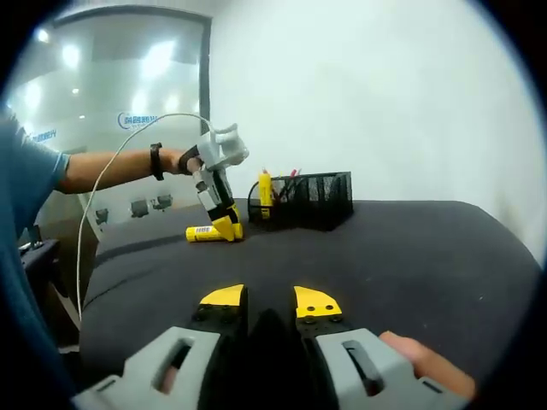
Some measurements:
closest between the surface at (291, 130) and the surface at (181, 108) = surface at (291, 130)
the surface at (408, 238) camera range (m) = 0.214
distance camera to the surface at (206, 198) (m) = 0.278
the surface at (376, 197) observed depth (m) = 0.506
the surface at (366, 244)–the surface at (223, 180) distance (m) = 0.271
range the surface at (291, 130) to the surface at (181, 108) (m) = 0.738
